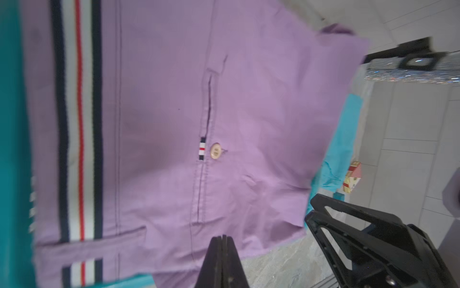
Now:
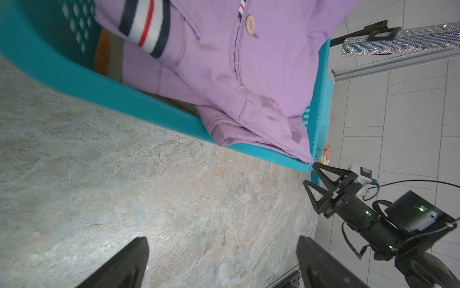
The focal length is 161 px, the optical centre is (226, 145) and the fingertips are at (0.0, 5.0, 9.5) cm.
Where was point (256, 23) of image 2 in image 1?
[223, 142]
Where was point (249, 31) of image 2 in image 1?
[215, 158]
